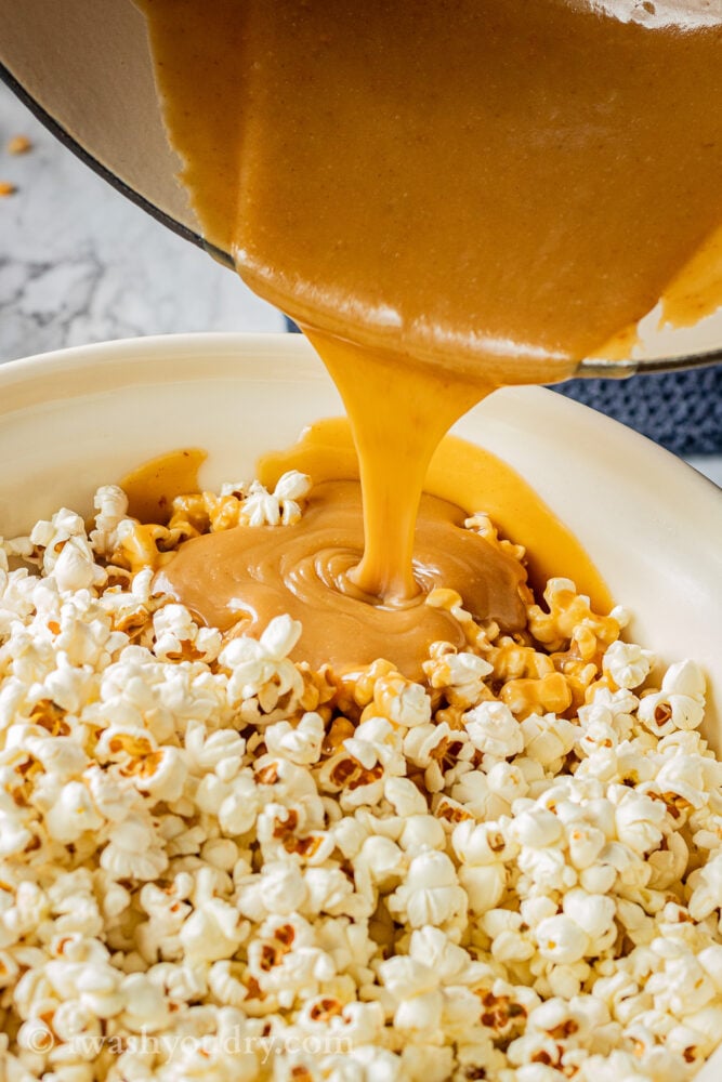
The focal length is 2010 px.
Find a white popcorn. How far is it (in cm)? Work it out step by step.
Position in the image: (429, 892)
Endpoints: (409, 924), (448, 858)
Apparent size = sqrt((448 - 409)^2 + (924 - 858)^2) = 77 px
True size ≈ 2.5 cm
Distance = focal length * true size / apparent size = 2010 * 2.5 / 77 = 65.3 cm
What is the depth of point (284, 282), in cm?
67.9
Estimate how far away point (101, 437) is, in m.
0.796
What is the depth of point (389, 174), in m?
0.678
